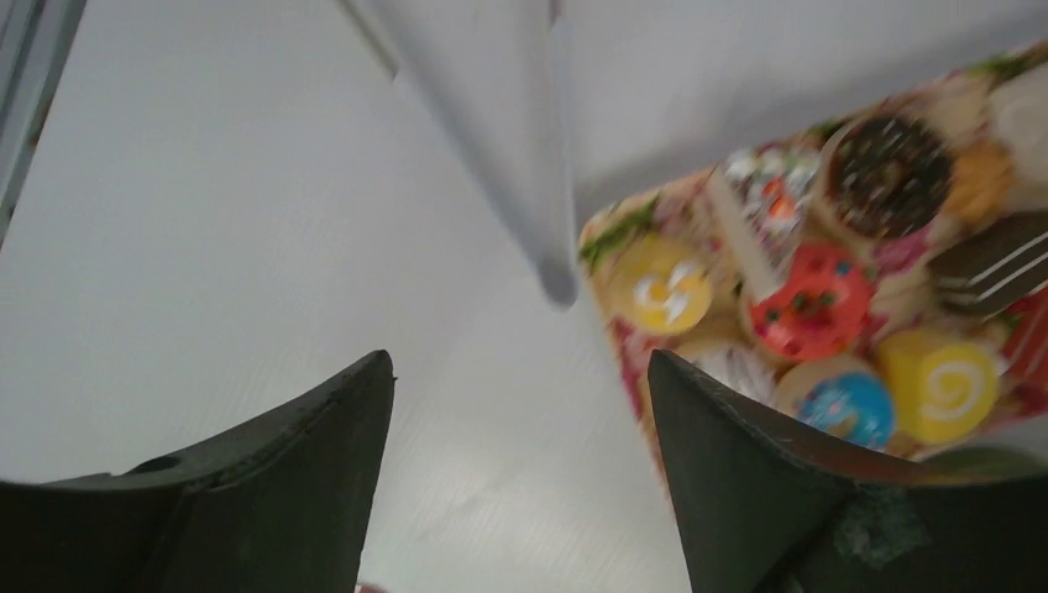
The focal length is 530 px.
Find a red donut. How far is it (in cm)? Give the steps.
Position in the image: (810, 320)
Opposite edges: (772, 352), (856, 262)
Size in the image = sqrt((856 - 772)^2 + (352 - 262)^2) = 123 px
Physical size: about 6.4 cm
Depth = focal length * physical size / size in the image = 530 * 6.4 / 123 = 27.6 cm
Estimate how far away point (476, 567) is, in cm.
34.6
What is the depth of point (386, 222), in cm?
29.7
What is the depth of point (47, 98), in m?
0.28
